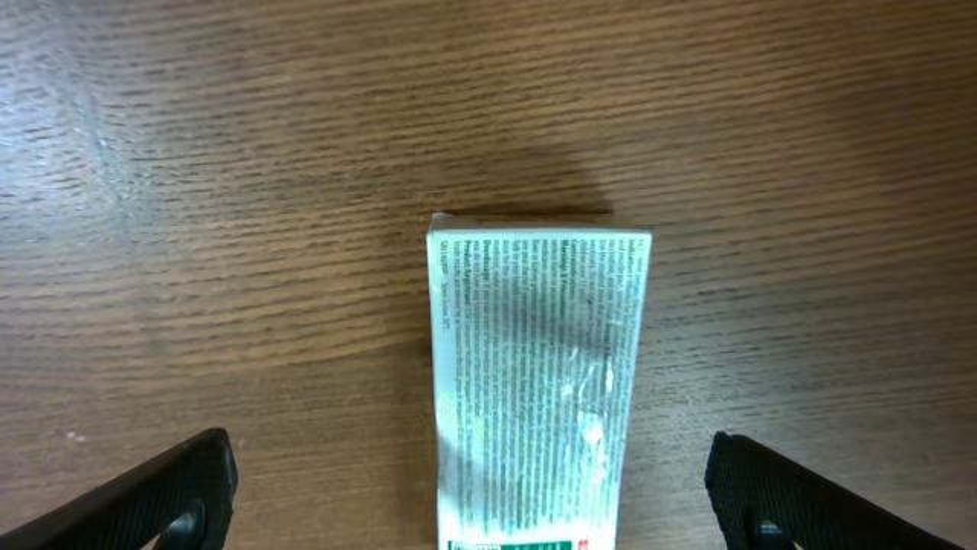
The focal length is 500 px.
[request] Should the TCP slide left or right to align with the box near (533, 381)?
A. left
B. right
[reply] B
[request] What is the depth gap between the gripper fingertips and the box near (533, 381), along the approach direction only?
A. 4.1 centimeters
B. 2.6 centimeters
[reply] B
